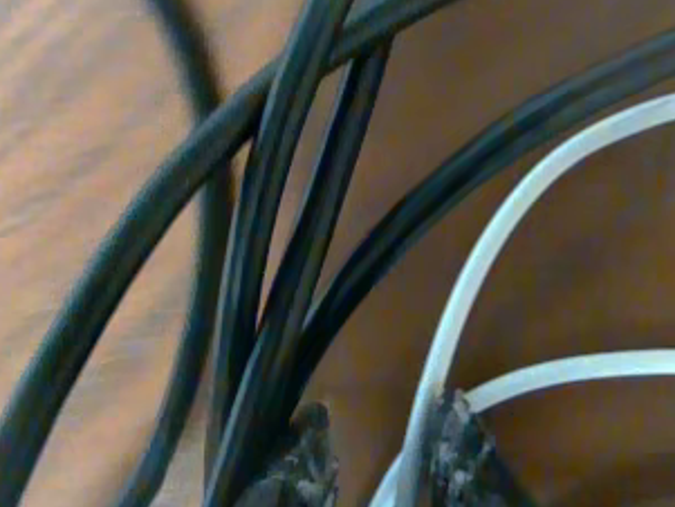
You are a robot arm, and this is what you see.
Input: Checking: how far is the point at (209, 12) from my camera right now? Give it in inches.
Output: 4.4 inches.
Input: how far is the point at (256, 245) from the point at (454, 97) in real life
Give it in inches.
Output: 1.3 inches.
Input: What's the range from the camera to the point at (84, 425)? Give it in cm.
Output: 12.3 centimeters.
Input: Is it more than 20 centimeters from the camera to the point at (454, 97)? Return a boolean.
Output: False
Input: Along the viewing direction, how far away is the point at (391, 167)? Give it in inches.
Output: 3.9 inches.
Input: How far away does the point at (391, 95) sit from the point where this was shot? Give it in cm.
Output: 10.0 centimeters.
